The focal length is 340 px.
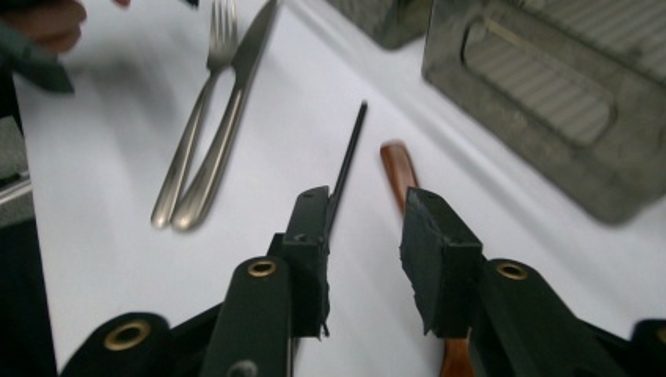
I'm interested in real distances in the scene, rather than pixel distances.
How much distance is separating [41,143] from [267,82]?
0.168 metres

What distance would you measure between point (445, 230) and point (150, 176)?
20.1 cm

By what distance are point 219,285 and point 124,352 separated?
12.8 cm

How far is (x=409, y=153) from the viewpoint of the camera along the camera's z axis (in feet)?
0.680

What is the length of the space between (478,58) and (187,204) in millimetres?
187

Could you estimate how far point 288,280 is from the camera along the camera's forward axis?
0.066 meters

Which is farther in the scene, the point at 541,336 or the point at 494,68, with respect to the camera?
the point at 494,68

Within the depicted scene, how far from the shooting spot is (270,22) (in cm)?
29.4

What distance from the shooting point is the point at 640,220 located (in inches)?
6.71

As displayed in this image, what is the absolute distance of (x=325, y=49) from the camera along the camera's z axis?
268 millimetres

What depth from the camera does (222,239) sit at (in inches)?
7.49

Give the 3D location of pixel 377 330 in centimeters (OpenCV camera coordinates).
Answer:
(2.1, 6.5, 15.7)

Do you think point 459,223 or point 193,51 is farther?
point 193,51

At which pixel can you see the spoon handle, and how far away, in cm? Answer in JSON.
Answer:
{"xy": [399, 173], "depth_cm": 19.2}

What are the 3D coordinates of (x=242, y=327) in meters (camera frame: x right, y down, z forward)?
(-0.014, 0.022, 0.054)

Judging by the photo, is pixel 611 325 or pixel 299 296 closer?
pixel 299 296

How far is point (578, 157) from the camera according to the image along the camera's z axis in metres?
0.164

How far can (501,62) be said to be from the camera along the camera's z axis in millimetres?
197
